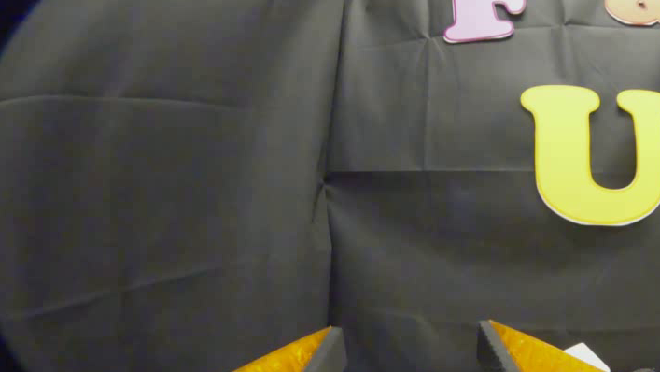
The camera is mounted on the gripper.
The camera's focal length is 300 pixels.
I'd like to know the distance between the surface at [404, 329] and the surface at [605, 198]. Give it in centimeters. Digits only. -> 61.2
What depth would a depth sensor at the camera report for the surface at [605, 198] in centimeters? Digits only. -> 38.9
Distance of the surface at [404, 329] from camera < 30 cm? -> no
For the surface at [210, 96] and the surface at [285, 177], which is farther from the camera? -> surface at [285, 177]
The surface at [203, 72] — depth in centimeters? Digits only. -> 61.0
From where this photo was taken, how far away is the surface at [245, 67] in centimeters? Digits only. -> 68.9
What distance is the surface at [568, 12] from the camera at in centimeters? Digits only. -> 43.0
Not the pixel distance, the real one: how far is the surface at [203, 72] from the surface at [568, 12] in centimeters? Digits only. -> 89.5
